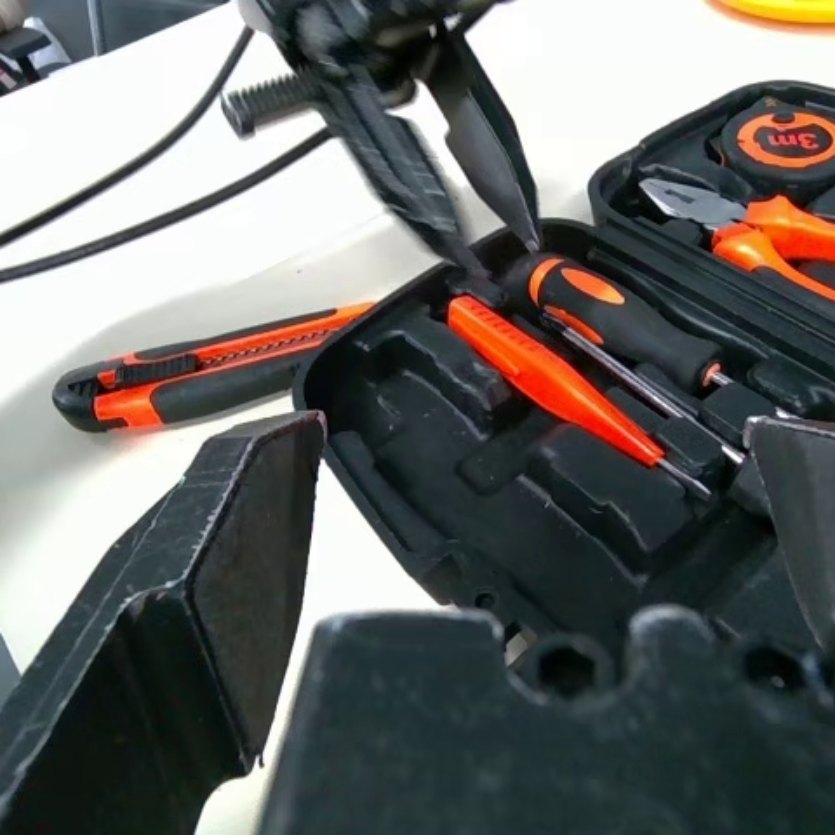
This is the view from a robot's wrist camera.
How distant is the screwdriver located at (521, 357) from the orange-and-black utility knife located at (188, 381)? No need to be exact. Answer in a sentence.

The distance separating the orange-and-black utility knife located at (188, 381) and the screwdriver located at (521, 357) is roughly 13 centimeters.

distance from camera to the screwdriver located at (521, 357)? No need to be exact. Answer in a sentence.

The z-distance from the camera to the screwdriver located at (521, 357) is 24 centimeters.

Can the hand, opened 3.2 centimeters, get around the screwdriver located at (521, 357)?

Yep.

